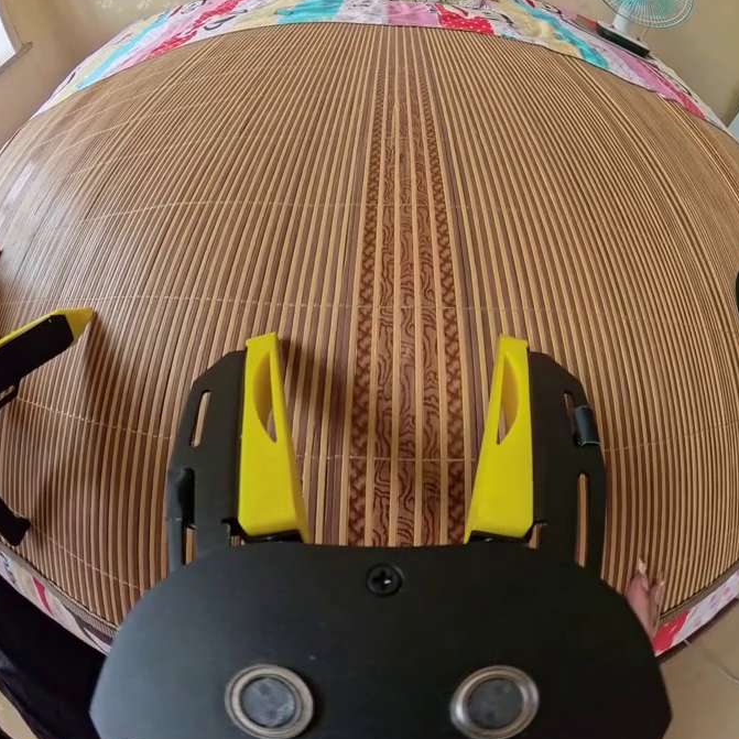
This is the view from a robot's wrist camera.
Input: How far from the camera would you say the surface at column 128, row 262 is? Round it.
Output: 8 in
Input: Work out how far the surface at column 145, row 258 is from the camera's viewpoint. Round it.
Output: 8 in
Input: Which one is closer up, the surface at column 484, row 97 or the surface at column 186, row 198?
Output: the surface at column 186, row 198
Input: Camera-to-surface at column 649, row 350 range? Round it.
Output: 7 in
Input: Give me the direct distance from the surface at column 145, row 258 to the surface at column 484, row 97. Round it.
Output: 16 in
